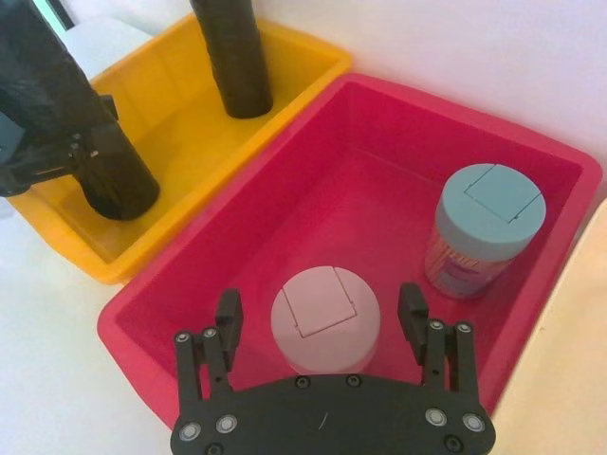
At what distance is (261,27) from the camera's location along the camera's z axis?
322 millimetres

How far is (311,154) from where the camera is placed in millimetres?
276

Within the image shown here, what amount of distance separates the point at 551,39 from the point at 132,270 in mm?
263

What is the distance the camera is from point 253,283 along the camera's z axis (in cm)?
26.5

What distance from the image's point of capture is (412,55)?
0.260 m

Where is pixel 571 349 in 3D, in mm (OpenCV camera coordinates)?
(159, 73, 220)

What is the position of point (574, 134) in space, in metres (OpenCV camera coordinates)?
(0.163, -0.057, 0.223)

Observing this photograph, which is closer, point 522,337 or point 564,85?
point 522,337

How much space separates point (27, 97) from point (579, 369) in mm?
353

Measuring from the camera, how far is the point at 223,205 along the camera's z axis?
0.223 m

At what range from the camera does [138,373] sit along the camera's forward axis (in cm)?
17.4

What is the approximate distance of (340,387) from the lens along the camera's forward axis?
0.110m

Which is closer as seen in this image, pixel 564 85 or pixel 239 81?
pixel 564 85

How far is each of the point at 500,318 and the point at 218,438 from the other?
0.482ft

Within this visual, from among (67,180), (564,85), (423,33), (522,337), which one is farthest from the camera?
(67,180)

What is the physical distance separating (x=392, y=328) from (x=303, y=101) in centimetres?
16.6

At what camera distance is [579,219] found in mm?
189

